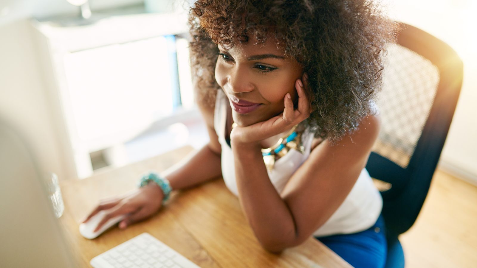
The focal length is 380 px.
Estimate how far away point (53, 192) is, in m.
0.973
